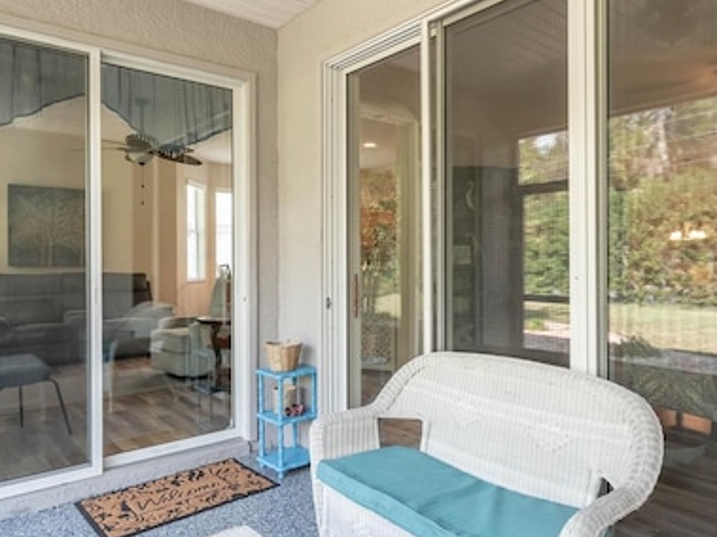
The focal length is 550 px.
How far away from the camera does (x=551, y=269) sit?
7.14 ft

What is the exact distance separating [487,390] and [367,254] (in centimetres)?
167

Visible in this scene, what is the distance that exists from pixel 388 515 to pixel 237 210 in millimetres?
2481

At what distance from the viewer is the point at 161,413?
12.0ft

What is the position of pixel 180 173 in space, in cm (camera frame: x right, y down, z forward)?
(-113, -63, 359)

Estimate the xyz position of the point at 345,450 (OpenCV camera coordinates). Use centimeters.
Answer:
(-5, 76, 235)

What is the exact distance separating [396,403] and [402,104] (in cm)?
211

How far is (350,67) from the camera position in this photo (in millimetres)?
3406

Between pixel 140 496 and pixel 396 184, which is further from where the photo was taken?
pixel 396 184

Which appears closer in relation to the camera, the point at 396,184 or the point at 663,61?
the point at 663,61

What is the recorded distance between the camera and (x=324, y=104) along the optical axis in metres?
3.47

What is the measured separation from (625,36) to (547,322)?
1.14 meters

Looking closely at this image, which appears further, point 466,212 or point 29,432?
point 29,432

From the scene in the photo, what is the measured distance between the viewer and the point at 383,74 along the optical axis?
11.4 ft

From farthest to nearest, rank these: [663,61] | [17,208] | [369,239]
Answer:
[369,239]
[17,208]
[663,61]

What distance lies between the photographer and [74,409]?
3.28 meters

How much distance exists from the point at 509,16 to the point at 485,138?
56cm

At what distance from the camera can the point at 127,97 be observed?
338 cm

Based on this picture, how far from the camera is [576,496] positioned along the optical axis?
1.85 m

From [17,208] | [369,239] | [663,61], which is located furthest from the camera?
[369,239]

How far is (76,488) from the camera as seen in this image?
321cm

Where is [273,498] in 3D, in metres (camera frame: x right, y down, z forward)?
(-0.45, 1.25, 3.12)

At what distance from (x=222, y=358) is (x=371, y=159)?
171cm
